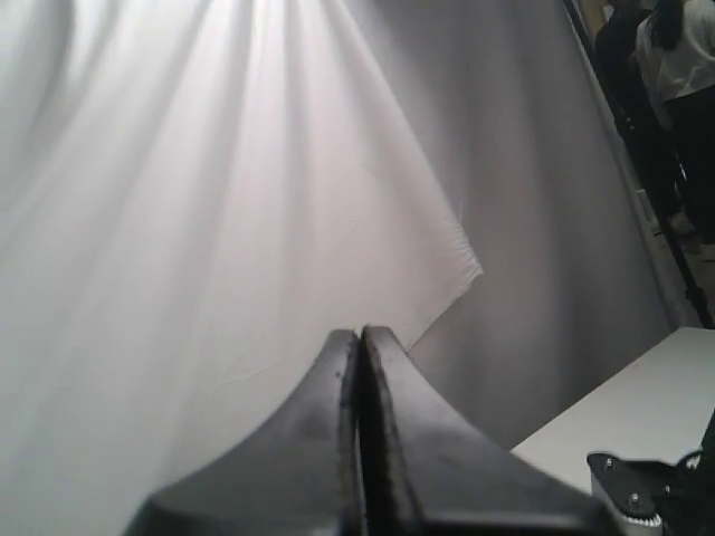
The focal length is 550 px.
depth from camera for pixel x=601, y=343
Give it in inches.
Approximately 40.3in.
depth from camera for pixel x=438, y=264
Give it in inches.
Approximately 35.5in.
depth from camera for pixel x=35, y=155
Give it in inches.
Approximately 29.4in.
